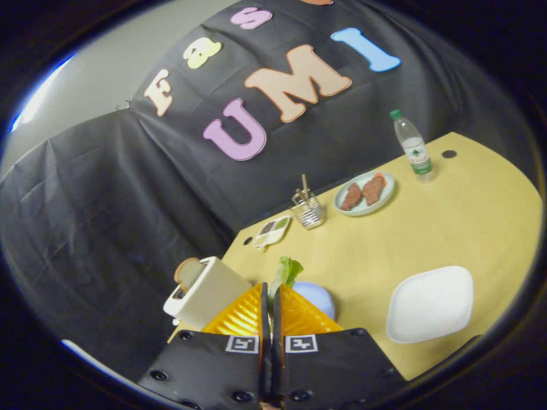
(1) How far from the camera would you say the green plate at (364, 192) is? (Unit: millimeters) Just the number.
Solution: 544
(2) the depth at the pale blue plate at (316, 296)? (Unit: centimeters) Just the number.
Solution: 32.8
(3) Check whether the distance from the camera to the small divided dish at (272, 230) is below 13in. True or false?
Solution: false
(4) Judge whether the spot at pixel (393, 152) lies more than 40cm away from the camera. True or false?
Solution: true
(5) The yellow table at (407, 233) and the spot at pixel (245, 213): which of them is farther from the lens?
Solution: spot at pixel (245, 213)
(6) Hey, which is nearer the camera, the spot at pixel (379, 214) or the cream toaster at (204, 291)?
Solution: cream toaster at (204, 291)
